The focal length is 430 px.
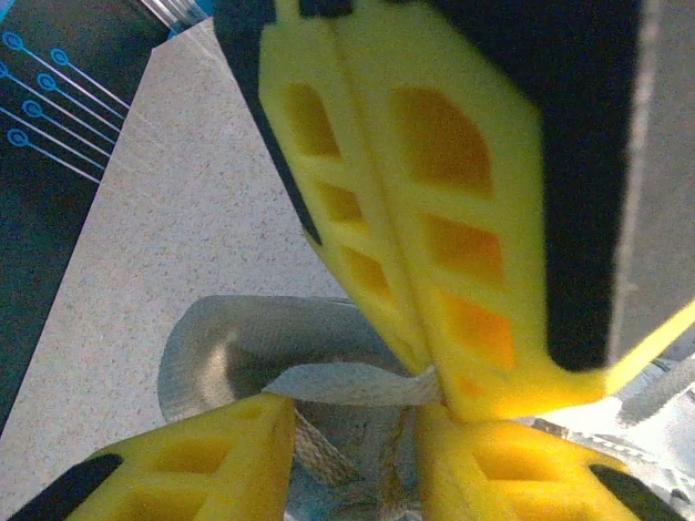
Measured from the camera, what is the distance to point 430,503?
7.6 cm

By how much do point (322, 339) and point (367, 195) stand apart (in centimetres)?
10.5

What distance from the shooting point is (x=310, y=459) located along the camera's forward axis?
10.4cm

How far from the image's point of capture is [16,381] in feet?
1.30

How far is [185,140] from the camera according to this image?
1.402ft

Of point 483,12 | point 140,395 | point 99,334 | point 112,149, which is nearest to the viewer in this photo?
point 483,12

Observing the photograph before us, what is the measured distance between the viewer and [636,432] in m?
0.10

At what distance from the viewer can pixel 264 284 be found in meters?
0.29

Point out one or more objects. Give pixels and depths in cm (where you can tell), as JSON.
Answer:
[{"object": "lace", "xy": [343, 382]}, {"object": "shoe", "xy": [215, 349], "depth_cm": 14.5}]

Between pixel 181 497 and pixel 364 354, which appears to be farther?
pixel 364 354

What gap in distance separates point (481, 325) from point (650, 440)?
0.08 metres

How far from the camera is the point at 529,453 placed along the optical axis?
0.07m

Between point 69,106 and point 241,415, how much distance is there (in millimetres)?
524

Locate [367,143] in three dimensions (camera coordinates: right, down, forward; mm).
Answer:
(2, -13, 47)

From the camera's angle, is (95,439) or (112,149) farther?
(112,149)

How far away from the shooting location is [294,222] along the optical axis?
0.30 meters

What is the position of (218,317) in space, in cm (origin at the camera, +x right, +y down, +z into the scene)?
(-4.3, 1.9, 14.4)

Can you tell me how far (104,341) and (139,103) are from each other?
31.3 centimetres
